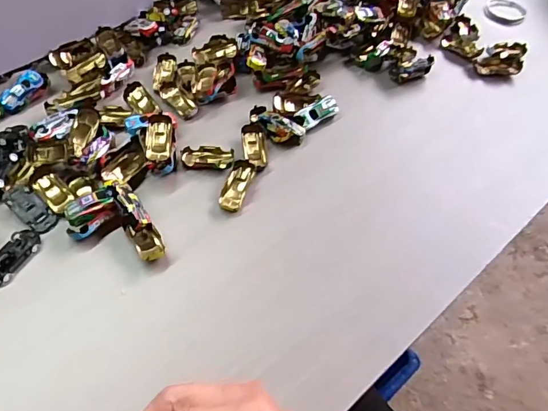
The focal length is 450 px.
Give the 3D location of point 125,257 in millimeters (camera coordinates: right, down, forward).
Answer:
(-155, 54, 459)

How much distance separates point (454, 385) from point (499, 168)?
767 mm

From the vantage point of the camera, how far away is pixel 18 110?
562 mm

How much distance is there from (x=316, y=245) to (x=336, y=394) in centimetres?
16.4

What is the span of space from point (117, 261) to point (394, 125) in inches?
15.67

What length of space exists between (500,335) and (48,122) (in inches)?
46.24

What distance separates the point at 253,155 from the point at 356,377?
0.27 metres

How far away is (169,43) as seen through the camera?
2.179ft

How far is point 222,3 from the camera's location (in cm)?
71.8

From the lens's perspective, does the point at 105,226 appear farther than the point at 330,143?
No

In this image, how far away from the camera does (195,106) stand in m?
0.58

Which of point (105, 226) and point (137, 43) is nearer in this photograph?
point (105, 226)

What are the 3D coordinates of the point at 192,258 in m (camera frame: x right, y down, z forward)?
(-0.086, 0.056, 0.468)

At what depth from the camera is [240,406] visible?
0.763ft

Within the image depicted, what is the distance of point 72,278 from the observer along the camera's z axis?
0.44m

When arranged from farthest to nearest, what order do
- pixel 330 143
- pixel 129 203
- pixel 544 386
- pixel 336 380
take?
pixel 544 386
pixel 330 143
pixel 129 203
pixel 336 380

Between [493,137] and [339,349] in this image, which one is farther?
[493,137]

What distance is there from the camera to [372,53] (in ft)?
2.14

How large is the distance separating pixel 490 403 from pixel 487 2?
901 millimetres

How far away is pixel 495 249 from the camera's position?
51.2cm

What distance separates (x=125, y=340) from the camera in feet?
1.32

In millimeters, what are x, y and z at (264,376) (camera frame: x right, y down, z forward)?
(-9, 153, 408)

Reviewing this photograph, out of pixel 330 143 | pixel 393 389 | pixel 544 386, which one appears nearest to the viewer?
pixel 330 143
